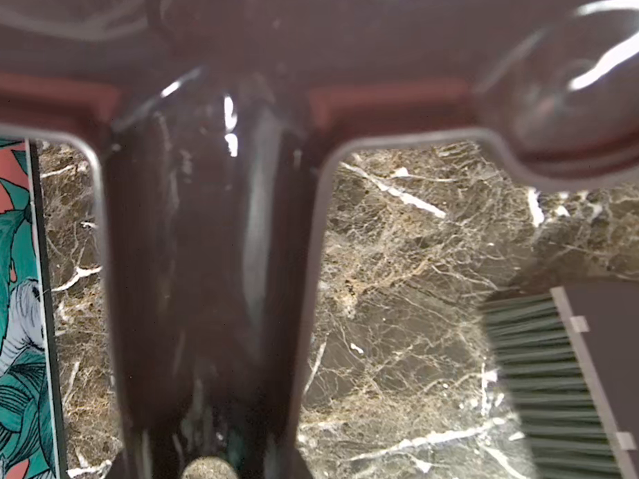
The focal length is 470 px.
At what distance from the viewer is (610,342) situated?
0.292 m

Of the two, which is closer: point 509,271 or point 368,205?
point 509,271

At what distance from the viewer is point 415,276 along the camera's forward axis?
0.361 m

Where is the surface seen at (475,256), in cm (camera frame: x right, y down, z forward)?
(10.0, 0.9, 35.5)

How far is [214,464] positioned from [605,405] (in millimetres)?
276

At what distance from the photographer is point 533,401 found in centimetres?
32.8

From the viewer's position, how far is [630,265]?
1.102 feet

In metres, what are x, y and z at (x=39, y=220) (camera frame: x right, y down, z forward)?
(-0.309, -0.018, 0.461)

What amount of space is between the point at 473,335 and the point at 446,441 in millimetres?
68

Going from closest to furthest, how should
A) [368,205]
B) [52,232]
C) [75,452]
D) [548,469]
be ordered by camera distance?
[548,469], [368,205], [75,452], [52,232]

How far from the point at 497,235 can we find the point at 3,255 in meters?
0.472

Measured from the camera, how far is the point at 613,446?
11.22 inches

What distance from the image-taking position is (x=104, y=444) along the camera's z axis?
404mm

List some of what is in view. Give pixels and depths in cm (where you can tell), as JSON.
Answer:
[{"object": "dark brown dustpan", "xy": [205, 273]}, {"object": "brush", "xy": [635, 437], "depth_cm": 28.1}]

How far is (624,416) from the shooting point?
28.5 cm

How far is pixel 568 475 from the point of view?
314 millimetres

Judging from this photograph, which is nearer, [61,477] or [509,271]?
[509,271]

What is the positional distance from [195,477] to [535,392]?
11.68 inches
